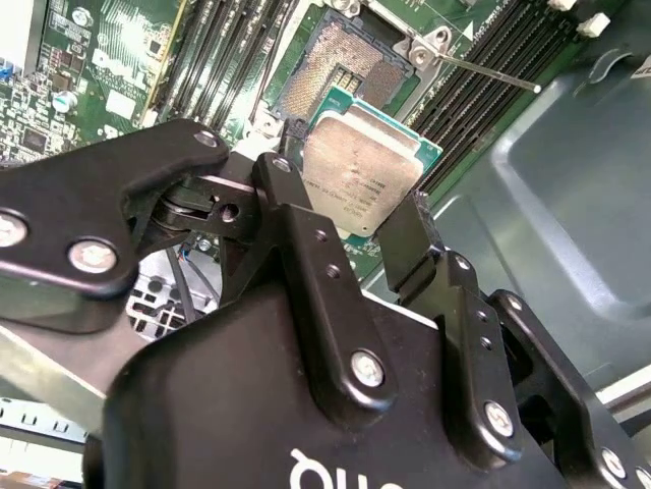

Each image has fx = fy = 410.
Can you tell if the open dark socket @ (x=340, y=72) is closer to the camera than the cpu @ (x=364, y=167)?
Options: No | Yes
No
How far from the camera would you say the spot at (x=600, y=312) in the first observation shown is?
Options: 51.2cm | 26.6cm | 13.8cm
13.8cm
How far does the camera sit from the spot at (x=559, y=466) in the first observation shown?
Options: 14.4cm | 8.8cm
8.8cm
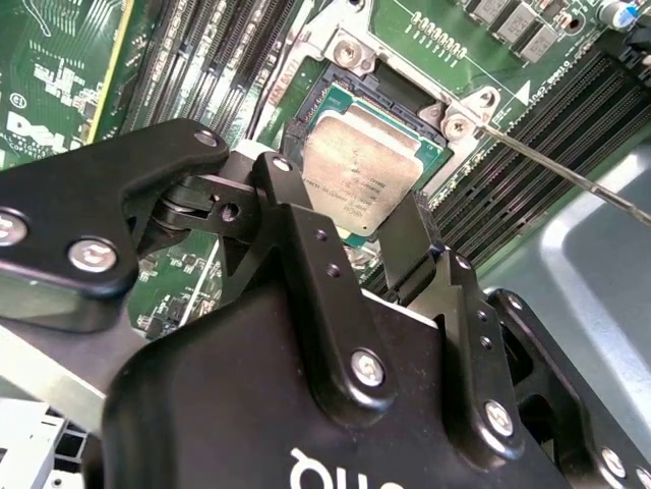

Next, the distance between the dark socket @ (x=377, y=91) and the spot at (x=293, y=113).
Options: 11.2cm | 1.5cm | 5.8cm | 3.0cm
3.0cm
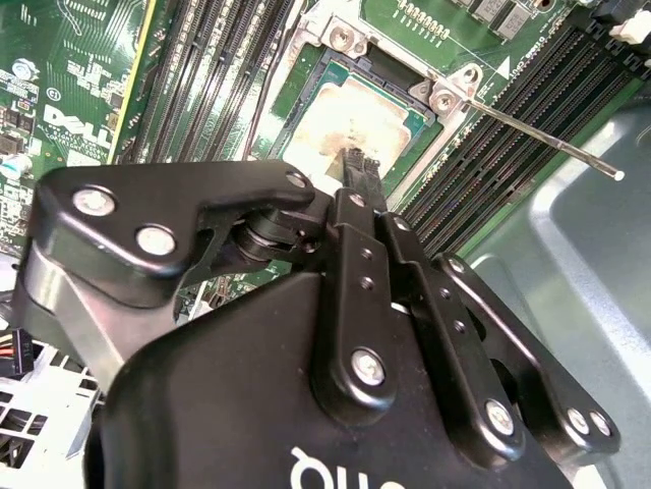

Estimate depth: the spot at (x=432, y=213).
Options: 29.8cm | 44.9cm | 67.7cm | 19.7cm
19.7cm
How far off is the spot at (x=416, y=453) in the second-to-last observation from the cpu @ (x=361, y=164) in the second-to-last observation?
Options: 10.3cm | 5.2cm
10.3cm
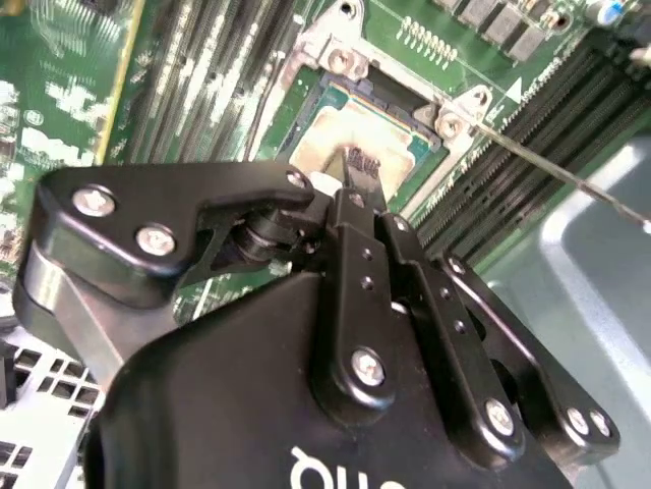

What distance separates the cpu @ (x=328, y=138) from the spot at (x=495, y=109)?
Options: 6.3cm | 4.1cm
6.3cm
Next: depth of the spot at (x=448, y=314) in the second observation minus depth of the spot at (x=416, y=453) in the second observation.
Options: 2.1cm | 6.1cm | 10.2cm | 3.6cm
3.6cm
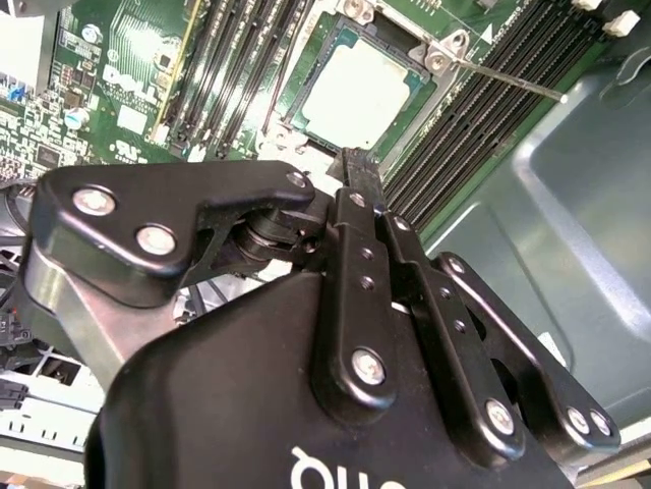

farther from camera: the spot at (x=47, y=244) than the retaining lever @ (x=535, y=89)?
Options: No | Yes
No
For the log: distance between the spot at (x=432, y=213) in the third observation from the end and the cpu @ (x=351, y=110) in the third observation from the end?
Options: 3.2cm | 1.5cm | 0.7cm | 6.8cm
6.8cm
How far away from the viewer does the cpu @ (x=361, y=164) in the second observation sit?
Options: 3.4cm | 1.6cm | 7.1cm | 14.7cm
14.7cm
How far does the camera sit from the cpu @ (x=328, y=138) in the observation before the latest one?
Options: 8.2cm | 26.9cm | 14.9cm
14.9cm
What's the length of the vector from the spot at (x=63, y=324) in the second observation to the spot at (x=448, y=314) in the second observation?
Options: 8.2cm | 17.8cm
8.2cm
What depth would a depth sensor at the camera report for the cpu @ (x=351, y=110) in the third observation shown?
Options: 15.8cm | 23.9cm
15.8cm
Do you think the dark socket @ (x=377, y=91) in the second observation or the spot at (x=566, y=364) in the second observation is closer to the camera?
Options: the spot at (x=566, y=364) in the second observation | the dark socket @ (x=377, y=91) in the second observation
the spot at (x=566, y=364) in the second observation
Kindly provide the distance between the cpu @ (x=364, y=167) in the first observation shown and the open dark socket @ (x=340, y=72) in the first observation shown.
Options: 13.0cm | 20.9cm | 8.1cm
8.1cm
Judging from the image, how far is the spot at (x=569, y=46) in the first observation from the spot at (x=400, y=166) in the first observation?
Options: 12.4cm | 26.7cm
12.4cm
